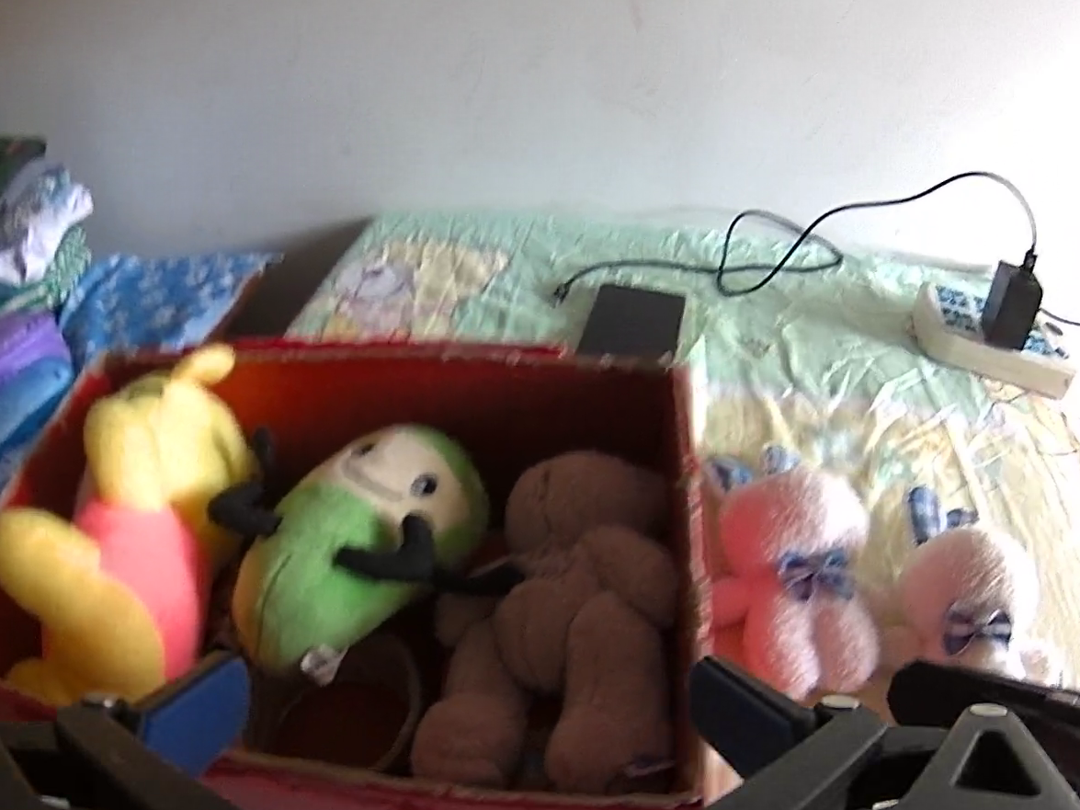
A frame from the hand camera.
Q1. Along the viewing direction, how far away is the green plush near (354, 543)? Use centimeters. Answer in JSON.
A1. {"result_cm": 24.5}

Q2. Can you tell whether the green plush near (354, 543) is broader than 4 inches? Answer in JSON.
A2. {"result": false}

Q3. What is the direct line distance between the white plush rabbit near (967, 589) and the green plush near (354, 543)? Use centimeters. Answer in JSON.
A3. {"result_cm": 28.1}

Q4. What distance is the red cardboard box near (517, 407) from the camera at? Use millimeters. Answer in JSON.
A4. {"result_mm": 305}

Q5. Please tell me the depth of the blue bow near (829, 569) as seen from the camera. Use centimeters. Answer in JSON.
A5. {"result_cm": 30.0}

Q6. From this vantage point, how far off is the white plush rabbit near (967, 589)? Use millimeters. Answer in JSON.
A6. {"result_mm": 265}

